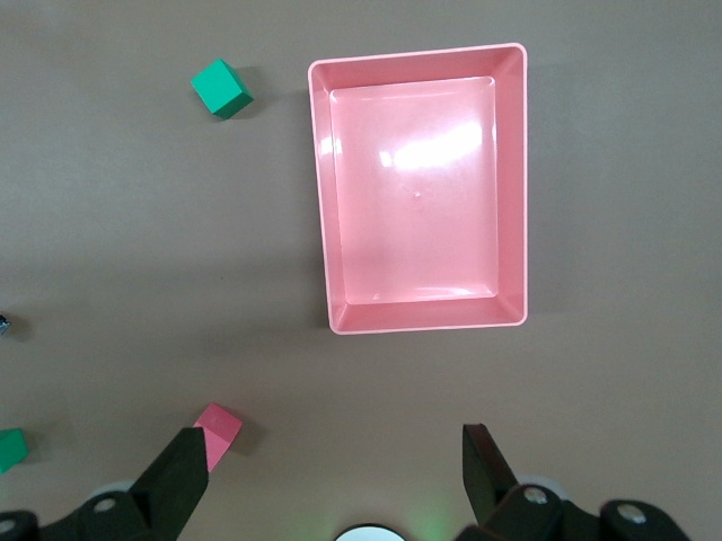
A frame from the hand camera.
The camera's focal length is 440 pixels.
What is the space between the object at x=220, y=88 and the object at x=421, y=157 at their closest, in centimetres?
roughly 8.9 cm
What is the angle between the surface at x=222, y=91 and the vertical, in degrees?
roughly 88 degrees
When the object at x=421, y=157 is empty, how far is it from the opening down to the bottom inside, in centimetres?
roughly 9.2 cm
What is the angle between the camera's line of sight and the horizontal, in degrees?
roughly 77 degrees
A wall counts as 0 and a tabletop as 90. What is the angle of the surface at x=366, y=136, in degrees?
roughly 89 degrees
